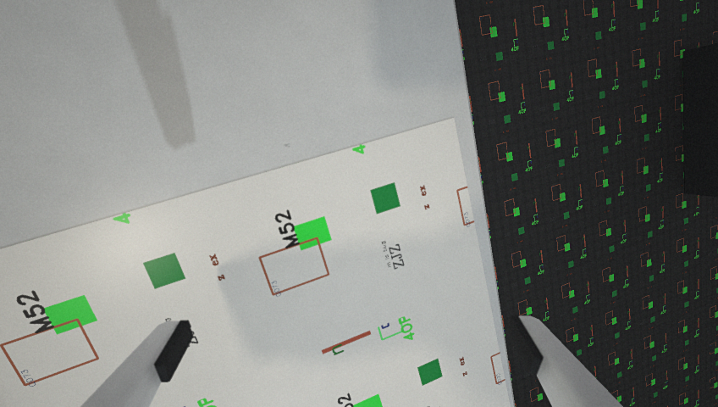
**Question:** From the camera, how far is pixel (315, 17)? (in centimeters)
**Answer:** The estimated depth of pixel (315, 17) from the camera is 11.1 centimeters.

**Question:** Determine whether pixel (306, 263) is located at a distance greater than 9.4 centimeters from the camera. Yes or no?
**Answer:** yes

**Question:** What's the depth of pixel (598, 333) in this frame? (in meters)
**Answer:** Measured from the camera, pixel (598, 333) is 1.398 meters away.

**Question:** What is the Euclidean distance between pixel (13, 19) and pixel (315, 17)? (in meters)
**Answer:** From pixel (13, 19) to pixel (315, 17) it is 0.086 meters.

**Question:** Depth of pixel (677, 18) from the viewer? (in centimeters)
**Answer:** From the lens, pixel (677, 18) is about 123.5 centimeters away.

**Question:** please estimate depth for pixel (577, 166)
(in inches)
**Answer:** Pixel (577, 166) has a depth from the camera of 48.4 inches.

